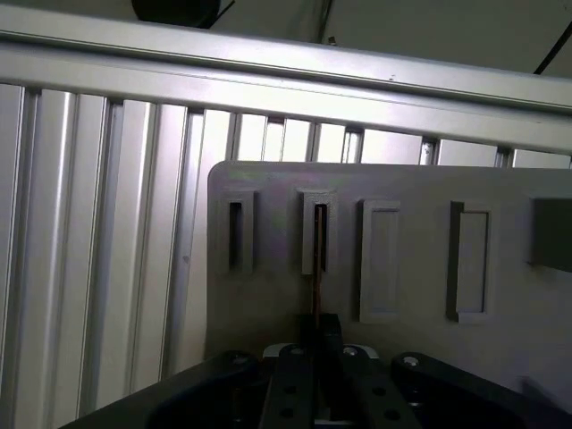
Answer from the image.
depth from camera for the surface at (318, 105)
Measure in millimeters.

About 175 mm

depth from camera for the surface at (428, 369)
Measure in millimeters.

About 111 mm

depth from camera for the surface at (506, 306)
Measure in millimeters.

About 176 mm

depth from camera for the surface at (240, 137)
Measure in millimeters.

About 176 mm

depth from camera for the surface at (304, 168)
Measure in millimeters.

About 167 mm

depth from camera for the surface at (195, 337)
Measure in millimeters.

About 178 mm

